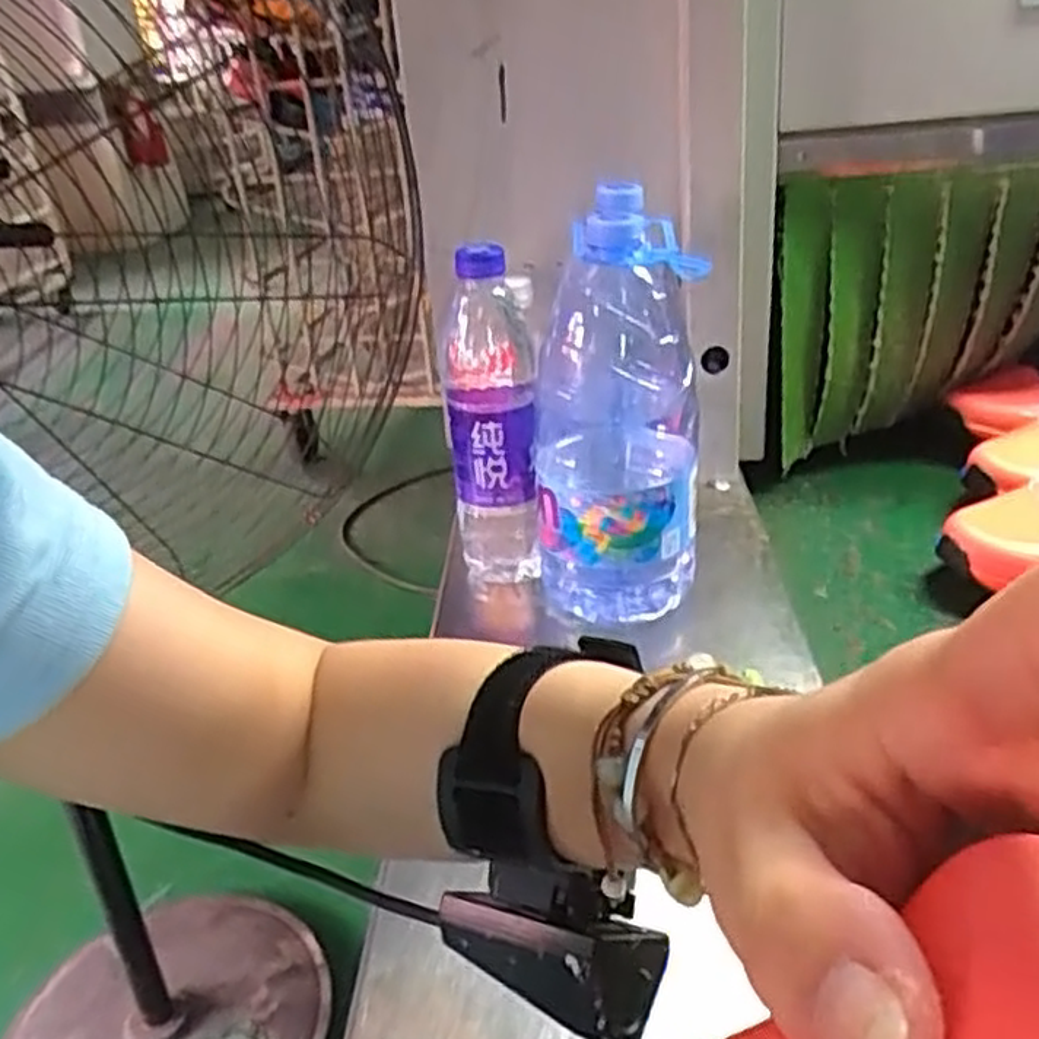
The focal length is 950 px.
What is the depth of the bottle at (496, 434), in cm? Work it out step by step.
Edges: (487, 241), (494, 585)
Real span: about 23.1 cm
Span in pixels = sqrt((494 - 487)^2 + (585 - 241)^2) = 344 px
Depth = focal length * real span / span in pixels = 950 * 23.1 / 344 = 63.8 cm
